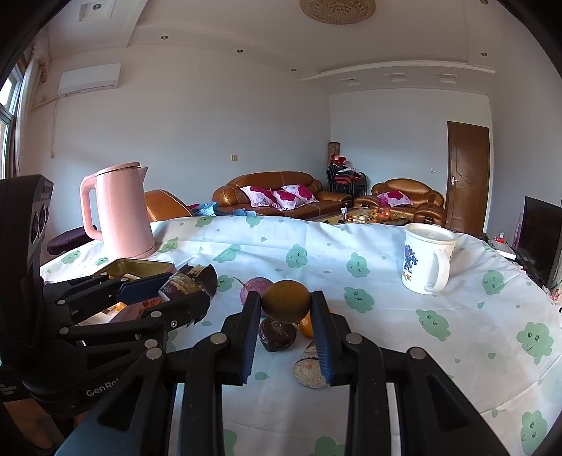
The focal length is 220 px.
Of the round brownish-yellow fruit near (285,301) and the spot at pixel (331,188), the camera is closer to the round brownish-yellow fruit near (285,301).
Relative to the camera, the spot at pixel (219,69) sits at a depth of 2.3 metres.
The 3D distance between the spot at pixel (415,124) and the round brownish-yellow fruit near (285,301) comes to 4.5 metres.
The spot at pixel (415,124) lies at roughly 3.1 metres from the camera.
